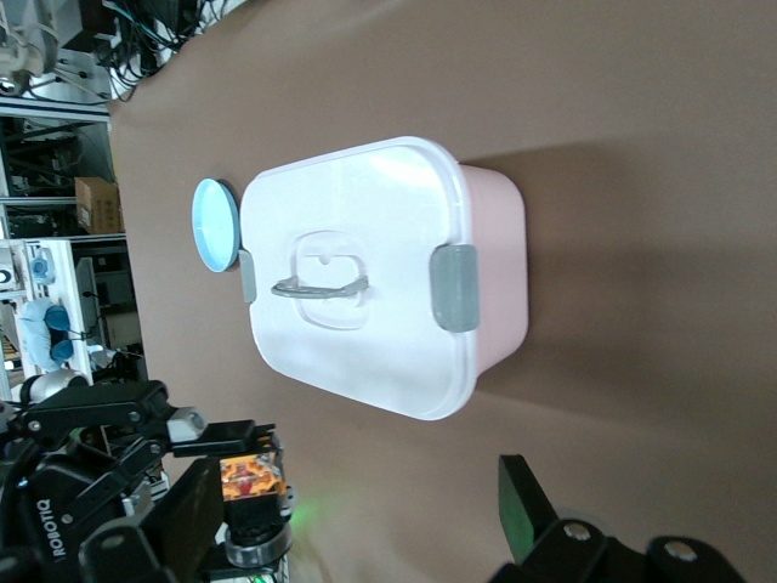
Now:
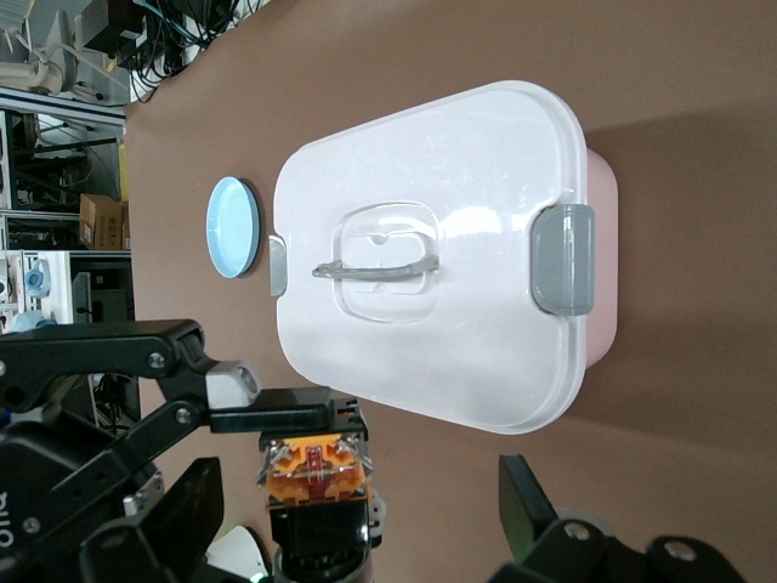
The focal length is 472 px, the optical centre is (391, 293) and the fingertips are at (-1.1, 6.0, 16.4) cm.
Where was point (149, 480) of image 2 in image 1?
[140, 485]
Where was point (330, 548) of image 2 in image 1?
[257, 524]
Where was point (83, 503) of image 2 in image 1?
[97, 504]
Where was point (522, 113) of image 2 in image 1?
[418, 167]
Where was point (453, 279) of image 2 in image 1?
[380, 298]
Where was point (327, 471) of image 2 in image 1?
[250, 477]
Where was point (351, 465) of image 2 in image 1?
[266, 473]
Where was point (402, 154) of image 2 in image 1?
[336, 191]
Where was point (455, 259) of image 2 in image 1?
[380, 281]
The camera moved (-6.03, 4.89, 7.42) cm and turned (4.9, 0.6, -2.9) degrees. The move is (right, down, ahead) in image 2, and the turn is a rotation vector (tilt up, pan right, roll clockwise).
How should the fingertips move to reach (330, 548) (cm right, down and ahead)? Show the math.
In image 1: (257, 524)
Lens distortion: small
With the camera's turn undone = (257, 524) rotated by (-4.9, -0.6, 2.9) degrees = (232, 569)
Disparity in x = 232 - 330 = -98 px
Pixels from centre = 232 - 391 = -159 px
Depth = (focal length · move right - pixels from centre · move ahead) / disparity = (472 · (-6.03) - (-159) · 7.42) / (-98) = (-2846.16 - (-1179.78)) / (-98) = -1666.38 / (-98) = 17.0 cm
Right of the camera = (x - centre x) · depth / focal length = (330 - 391) · 17.0 / 472 = -2.2 cm
Down from the camera = (y - centre y) · depth / focal length = (548 - 293) · 17.0 / 472 = 9.2 cm
From the fingertips = (right, down, depth) - fingertips = (-2.2, 9.2, 17.0) - (-1.1, 6.0, 16.4) = (-1.1, 3.2, 0.6) cm
Is that point where the fingertips would close? no
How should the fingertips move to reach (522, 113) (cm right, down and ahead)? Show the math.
In image 1: (418, 167)
Lens distortion: small
With the camera's turn undone = (418, 167) rotated by (-4.9, -0.6, 2.9) degrees = (418, 211)
Disparity in x = 418 - 522 = -104 px
Pixels from centre = 418 - 391 = 27 px
Depth = (focal length · move right - pixels from centre · move ahead) / disparity = (472 · (-6.03) - 27 · 7.42) / (-104) = (-2846.16 - 200.34) / (-104) = -3046.5 / (-104) = 29.3 cm
Right of the camera = (x - centre x) · depth / focal length = (522 - 391) · 29.3 / 472 = 8.1 cm
Down from the camera = (y - centre y) · depth / focal length = (113 - 293) · 29.3 / 472 = -11.2 cm
From the fingertips = (right, down, depth) - fingertips = (8.1, -11.2, 29.3) - (-1.1, 6.0, 16.4) = (9.2, -17.2, 12.9) cm
Is that point where the fingertips would close? no
